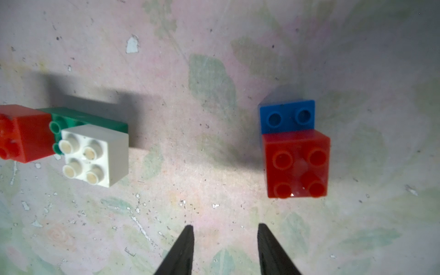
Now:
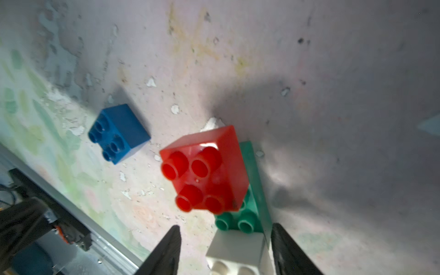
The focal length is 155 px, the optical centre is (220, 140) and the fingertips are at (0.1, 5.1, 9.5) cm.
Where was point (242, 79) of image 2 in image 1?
[47, 73]
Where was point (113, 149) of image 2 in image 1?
out of view
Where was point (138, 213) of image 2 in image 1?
[54, 238]
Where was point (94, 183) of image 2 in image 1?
[10, 234]
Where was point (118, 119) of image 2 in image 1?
out of view
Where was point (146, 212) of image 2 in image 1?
[58, 230]
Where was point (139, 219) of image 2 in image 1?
[58, 244]
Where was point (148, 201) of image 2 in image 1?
[53, 216]
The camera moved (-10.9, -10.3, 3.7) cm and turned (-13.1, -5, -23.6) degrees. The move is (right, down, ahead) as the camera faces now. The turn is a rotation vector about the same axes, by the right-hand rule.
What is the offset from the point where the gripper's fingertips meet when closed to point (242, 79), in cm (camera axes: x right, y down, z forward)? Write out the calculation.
Same point in image 1: (47, 73)
Lens distortion: small
With the camera's turn undone = (47, 73) rotated by (13.1, 5, 23.6) degrees = (97, -37)
Shift in x = 97 - 242 = -145 px
Pixels from centre = 97 - 220 = -123 px
Depth = (focal length · move right - pixels from centre · move ahead) / shift = (155 · (-10.9) - (-123) · 3.7) / (-145) = (-1689.5 - (-455.1)) / (-145) = -1234.4 / (-145) = 8.5 cm
Right of the camera ≈ 1.2 cm
Down from the camera ≈ -3.2 cm
Offset = (right, down, depth) - fingertips = (1.2, -3.2, 8.5) - (0.1, 5.1, 9.5) = (1.1, -8.3, -1.0) cm
Between the fingers? no
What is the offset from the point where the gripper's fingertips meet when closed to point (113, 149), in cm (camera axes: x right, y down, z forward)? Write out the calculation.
Same point in image 1: out of view, so can't triangulate
Depth by eye ≈ 11.4 cm
Right of the camera = (x - centre x) · depth / focal length = (113 - 220) · 11.4 / 155 = -7.9 cm
Down from the camera = (y - centre y) · depth / focal length = (149 - 140) · 11.4 / 155 = 0.7 cm
Offset = (right, down, depth) - fingertips = (-7.9, 0.7, 11.4) - (0.1, 5.1, 9.5) = (-8.0, -4.4, 1.9) cm
Between the fingers? no
